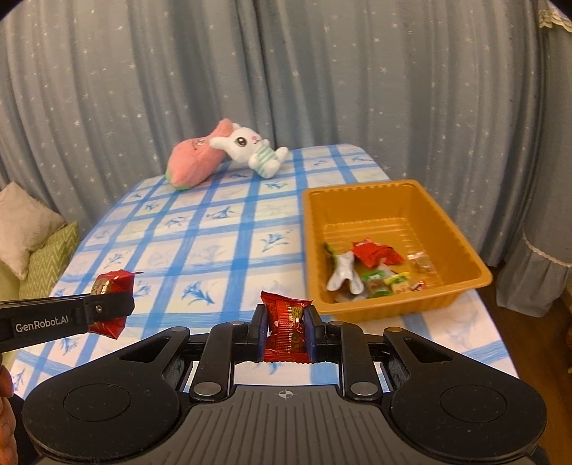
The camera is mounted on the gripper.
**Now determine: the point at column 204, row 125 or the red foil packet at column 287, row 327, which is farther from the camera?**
The point at column 204, row 125

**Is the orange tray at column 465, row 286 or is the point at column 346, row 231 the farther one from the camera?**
The point at column 346, row 231

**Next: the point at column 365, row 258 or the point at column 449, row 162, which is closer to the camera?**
The point at column 365, row 258

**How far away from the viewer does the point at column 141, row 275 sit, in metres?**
0.441 metres

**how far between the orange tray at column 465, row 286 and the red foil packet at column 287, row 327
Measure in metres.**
0.220 metres

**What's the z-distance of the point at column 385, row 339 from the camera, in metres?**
0.083 metres

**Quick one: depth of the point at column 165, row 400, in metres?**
0.050 metres

